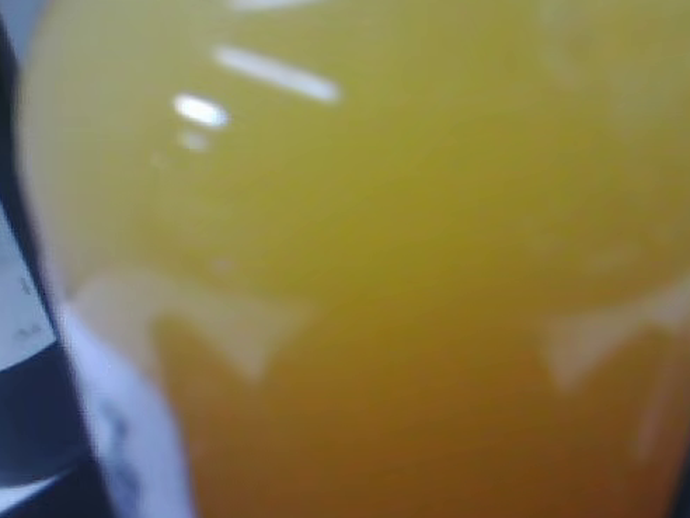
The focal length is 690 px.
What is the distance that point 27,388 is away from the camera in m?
0.208

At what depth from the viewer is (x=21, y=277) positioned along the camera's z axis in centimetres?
19.1

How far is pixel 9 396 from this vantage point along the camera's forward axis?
207mm

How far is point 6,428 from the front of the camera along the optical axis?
0.214m

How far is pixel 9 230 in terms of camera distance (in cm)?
18.3

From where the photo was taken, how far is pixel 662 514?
0.073 metres

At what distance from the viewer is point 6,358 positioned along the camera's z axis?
0.654 ft

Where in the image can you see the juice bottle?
(411, 267)
